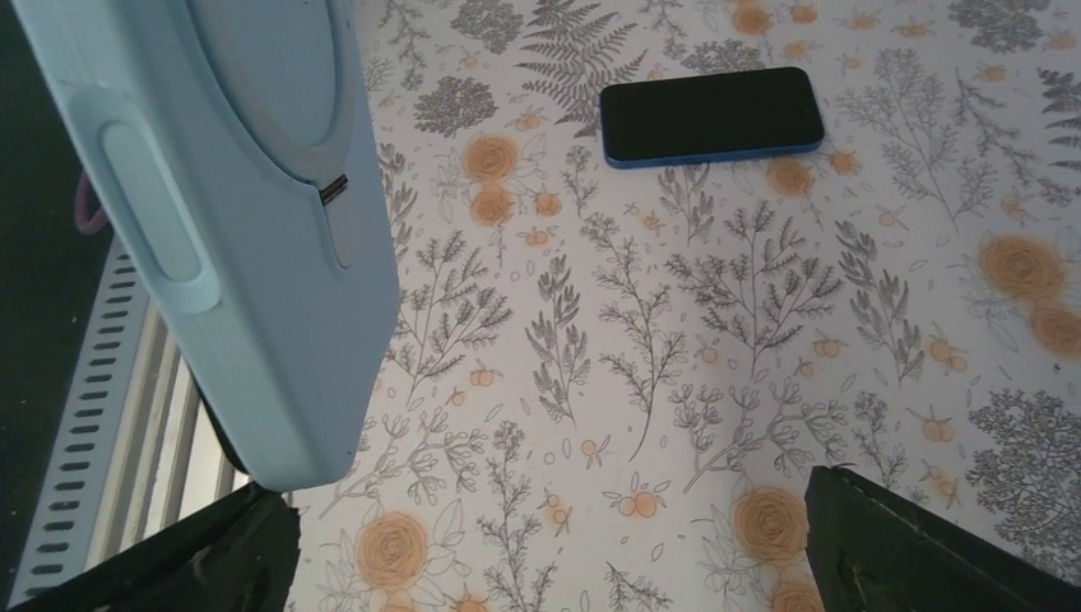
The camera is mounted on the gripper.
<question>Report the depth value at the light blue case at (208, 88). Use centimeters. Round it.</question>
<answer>7</answer>
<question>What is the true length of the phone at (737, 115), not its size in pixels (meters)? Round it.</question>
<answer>0.15</answer>
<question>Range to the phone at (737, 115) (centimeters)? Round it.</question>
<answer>37</answer>
